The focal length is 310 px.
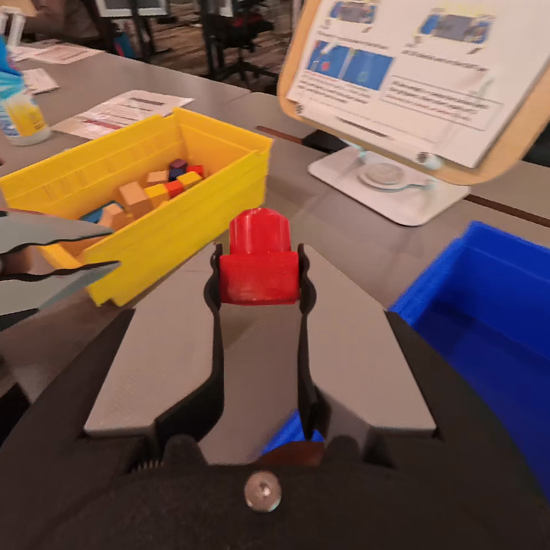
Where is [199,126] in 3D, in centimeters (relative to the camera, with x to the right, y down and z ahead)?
(-12.3, -24.0, 50.3)

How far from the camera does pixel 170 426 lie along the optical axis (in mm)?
63

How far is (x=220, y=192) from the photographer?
0.401 meters

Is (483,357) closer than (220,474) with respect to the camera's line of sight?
No

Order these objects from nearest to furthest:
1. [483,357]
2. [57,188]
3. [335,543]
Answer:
[335,543], [483,357], [57,188]

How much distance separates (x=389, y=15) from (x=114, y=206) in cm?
42.9

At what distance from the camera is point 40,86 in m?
0.912

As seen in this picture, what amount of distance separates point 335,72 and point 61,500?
19.59 inches

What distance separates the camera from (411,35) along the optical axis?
0.362 meters

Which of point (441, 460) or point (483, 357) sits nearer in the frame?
point (441, 460)

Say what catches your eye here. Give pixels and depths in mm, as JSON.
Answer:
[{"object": "yellow box", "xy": [171, 230], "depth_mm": 363}, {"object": "red block", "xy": [258, 262], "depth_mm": 121}]

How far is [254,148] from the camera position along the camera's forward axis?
1.464 ft

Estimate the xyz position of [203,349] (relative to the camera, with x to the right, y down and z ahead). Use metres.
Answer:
(-0.019, 0.019, 0.080)

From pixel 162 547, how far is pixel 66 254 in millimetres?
393

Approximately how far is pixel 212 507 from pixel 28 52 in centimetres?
174.8

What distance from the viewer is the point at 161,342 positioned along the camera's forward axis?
0.265 feet

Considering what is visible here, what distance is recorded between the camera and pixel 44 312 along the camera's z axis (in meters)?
0.361

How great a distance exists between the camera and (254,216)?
127 millimetres
